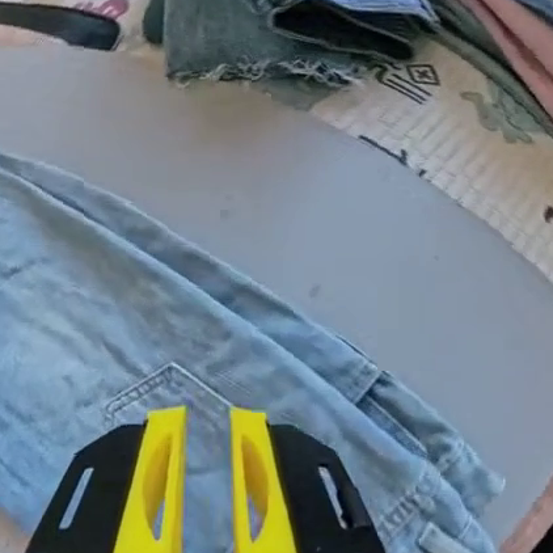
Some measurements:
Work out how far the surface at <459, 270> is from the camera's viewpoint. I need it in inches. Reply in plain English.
In this image, the depth of the surface at <459, 270> is roughly 10.2 inches.
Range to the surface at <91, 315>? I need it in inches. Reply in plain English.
Measured from the camera, the surface at <91, 315> is 9.9 inches away.
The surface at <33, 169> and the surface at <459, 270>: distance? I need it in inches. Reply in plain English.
The straight-line distance between the surface at <33, 169> and the surface at <459, 270> is 14.4 inches.
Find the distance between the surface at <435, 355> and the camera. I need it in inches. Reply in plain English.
In camera coordinates, the surface at <435, 355> has a depth of 9.3 inches.
